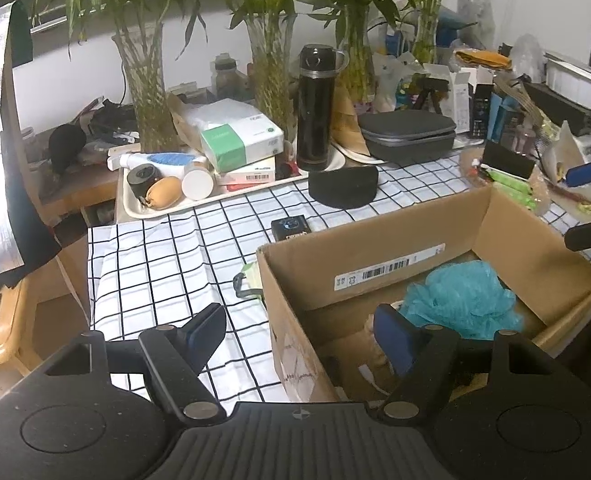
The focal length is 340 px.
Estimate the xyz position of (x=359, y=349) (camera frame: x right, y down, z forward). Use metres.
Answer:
(0.070, 0.121, 0.354)

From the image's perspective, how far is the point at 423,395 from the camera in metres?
0.063

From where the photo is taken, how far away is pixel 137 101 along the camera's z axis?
570 millimetres

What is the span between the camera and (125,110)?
31.65 inches

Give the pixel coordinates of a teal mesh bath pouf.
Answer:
[462,298]

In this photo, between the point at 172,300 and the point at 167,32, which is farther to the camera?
the point at 167,32

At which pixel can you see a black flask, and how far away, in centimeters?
[316,107], 56.5 centimeters

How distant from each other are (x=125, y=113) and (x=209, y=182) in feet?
1.606

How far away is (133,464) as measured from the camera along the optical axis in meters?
0.043

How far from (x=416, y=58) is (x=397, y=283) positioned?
0.744 m

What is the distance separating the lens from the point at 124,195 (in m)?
0.560

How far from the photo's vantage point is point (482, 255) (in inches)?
13.42

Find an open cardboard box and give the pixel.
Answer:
[375,248]

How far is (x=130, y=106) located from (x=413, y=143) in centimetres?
75.0

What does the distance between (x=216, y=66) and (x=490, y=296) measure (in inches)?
38.25

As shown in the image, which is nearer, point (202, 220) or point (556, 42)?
point (202, 220)

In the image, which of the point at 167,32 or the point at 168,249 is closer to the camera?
the point at 168,249

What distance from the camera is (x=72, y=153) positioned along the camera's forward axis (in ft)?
2.494

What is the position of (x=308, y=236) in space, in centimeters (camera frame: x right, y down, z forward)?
(1.0, -0.2, 25.6)

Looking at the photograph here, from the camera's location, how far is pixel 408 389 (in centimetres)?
6.6
